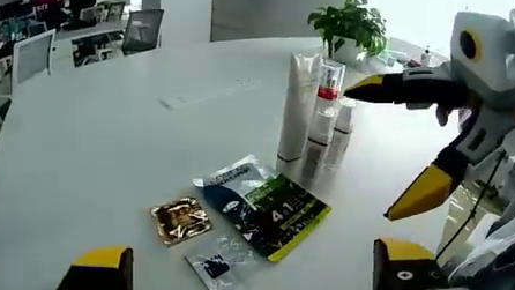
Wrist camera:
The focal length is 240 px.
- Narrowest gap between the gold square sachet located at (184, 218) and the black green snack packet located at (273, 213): 1.4 centimeters
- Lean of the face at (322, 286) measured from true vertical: 90°
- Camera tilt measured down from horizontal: 34°
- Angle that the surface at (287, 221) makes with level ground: 1°
